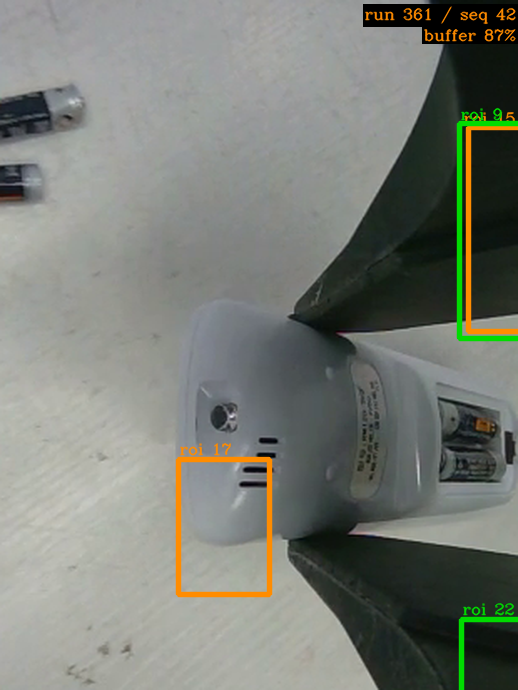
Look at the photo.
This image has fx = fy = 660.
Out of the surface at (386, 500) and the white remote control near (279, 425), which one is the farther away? the surface at (386, 500)
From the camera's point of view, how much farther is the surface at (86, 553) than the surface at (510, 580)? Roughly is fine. 97mm
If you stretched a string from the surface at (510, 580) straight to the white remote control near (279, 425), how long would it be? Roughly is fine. 49mm
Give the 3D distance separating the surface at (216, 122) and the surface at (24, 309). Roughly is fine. 80mm
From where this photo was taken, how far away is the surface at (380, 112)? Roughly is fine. 226mm
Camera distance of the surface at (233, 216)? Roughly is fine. 209mm
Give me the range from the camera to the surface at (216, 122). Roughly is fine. 205mm
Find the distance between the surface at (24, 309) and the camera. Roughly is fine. 187mm
